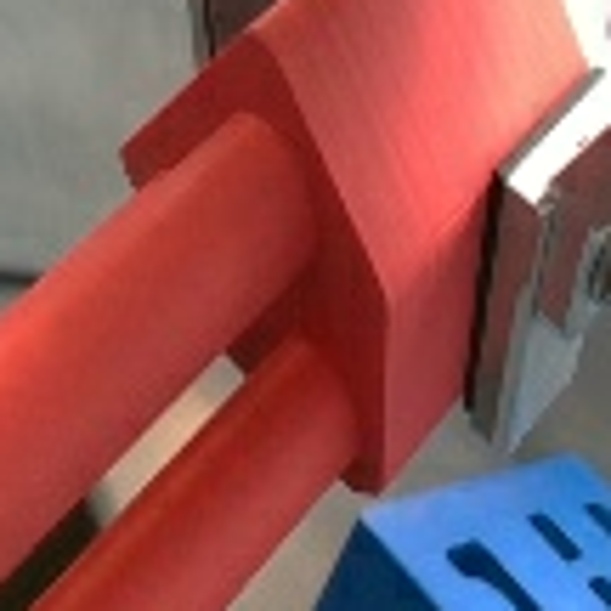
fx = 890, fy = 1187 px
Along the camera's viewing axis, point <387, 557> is 28.8cm out.
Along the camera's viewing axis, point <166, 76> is 49.4cm out.
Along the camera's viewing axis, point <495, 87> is 11.5cm out.
